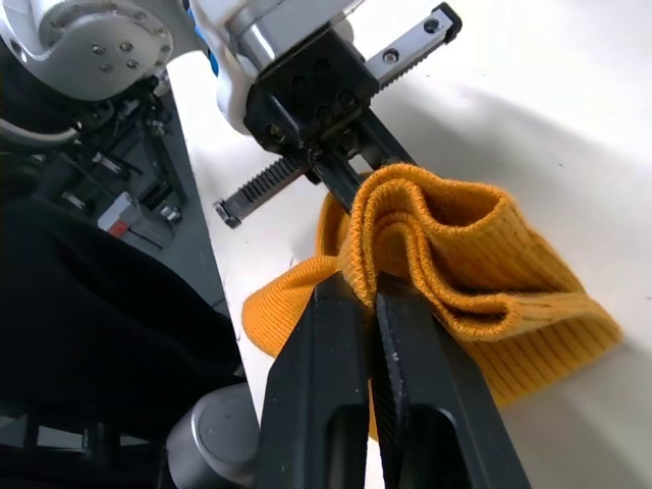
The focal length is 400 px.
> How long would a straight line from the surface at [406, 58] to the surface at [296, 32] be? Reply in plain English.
The actual distance between the surface at [406, 58] and the surface at [296, 32] is close to 0.049 m.
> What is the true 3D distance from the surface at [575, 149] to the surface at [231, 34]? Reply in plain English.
distance from the surface at [575, 149] to the surface at [231, 34] is roughly 0.136 m
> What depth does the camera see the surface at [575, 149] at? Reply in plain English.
The distance from the camera to the surface at [575, 149] is 0.158 m.
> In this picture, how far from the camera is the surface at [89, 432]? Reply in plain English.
Judging by eye, the surface at [89, 432] is 0.470 m from the camera.
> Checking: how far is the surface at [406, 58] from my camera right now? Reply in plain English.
Measured from the camera, the surface at [406, 58] is 0.146 m away.
